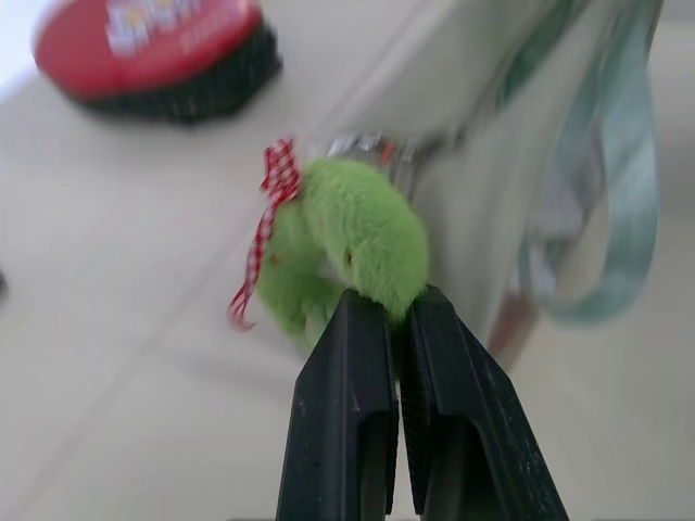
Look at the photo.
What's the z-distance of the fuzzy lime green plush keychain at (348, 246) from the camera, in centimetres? 8.4 cm
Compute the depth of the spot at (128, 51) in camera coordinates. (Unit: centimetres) 39.5 cm
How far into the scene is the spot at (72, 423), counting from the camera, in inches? 10.9 in
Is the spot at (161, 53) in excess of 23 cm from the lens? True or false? True
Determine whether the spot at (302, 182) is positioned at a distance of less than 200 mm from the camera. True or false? True
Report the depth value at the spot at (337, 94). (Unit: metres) 0.417 m
